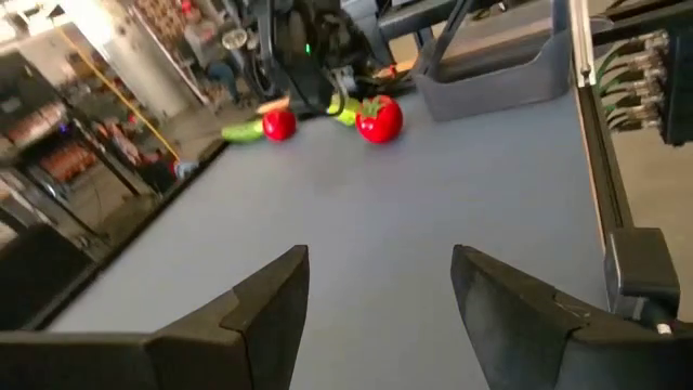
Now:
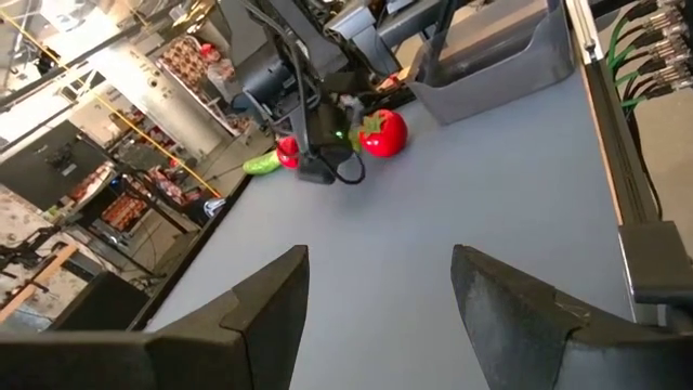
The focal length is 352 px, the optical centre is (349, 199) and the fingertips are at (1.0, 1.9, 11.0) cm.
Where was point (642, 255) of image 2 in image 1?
[632, 254]
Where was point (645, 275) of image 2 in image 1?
[635, 273]
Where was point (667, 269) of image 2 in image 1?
[654, 268]
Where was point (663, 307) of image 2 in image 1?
[642, 300]
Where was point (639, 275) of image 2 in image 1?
[630, 273]
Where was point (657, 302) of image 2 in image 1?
[640, 296]
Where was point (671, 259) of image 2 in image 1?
[658, 260]
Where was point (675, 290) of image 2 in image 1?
[659, 286]
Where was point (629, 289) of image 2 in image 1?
[614, 283]
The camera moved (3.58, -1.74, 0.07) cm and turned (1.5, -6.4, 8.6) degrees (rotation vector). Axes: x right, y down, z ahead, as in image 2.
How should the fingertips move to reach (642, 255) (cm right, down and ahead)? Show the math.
Match in image 1: (632, 254)
Lens distortion: small
With the camera's turn undone = (632, 254) rotated by (-1.5, 6.4, -8.6) degrees = (711, 219)
Shift in x = 711 - 642 = 69 px
Pixels from centre = 711 - 349 = 362 px
Depth = (focal length * move right - pixels from centre * move ahead) / shift = (352 * 3.58 - 362 * 0.07) / 69 = (1260.16 - 25.34) / 69 = 1234.82 / 69 = 17.9 cm
Right of the camera: about 15.1 cm
Down from the camera: about 2.9 cm
From the fingertips = (right, down, depth) - fingertips = (15.1, 2.9, 17.9) - (1.0, 1.9, 11.0) = (14.1, 1.0, 6.9) cm
Is that point where the fingertips would close? no
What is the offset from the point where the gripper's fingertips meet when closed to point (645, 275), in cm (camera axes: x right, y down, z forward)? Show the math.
Match in image 1: (635, 273)
Lens distortion: small
With the camera's turn undone = (635, 273) rotated by (-1.5, 6.4, -8.6) degrees = (719, 239)
Shift in x = 719 - 645 = 74 px
Pixels from centre = 719 - 349 = 370 px
Depth = (focal length * move right - pixels from centre * move ahead) / shift = (352 * 3.58 - 370 * 0.07) / 74 = (1260.16 - 25.9) / 74 = 1234.26 / 74 = 16.7 cm
Right of the camera: about 14.3 cm
Down from the camera: about 3.7 cm
From the fingertips = (right, down, depth) - fingertips = (14.3, 3.7, 16.7) - (1.0, 1.9, 11.0) = (13.3, 1.8, 5.7) cm
Is that point where the fingertips would close? no
